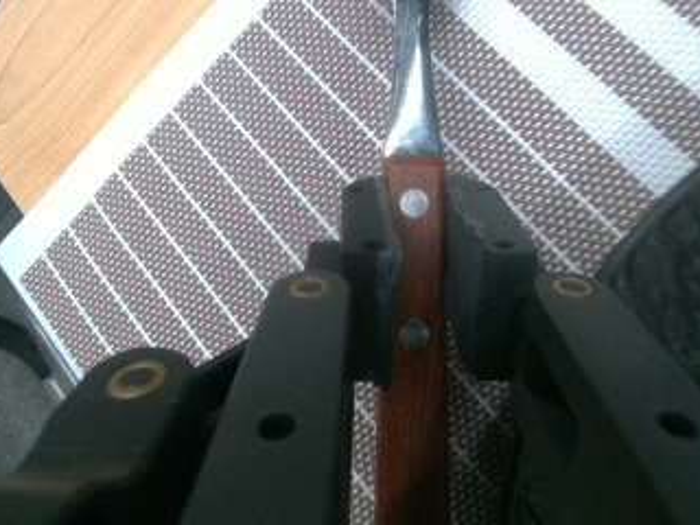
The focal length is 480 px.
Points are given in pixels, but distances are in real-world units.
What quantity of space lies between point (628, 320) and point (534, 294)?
0.56 inches

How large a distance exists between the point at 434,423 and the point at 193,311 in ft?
0.257

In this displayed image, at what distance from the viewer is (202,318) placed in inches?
5.46

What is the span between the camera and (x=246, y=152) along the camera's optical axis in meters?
0.137

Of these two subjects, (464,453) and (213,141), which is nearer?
(464,453)

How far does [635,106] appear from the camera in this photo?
107mm

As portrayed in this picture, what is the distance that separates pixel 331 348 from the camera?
66 millimetres

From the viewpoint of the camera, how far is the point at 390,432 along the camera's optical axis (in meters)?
0.097

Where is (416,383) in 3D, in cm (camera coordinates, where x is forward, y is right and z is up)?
(9.7, 1.4, -2.5)

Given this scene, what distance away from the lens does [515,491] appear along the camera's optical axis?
0.100 m

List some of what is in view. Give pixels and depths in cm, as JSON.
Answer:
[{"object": "fork", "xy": [412, 219], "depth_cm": 10.2}]

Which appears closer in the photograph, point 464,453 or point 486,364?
point 486,364

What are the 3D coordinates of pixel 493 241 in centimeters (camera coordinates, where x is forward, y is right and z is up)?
(8.2, 2.5, 0.4)

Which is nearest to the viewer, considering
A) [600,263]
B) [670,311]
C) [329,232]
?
[670,311]

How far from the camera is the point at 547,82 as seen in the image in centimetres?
11.3

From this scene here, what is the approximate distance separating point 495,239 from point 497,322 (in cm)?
1.5

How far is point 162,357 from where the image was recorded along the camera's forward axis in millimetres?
69

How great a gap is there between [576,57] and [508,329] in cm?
7.2
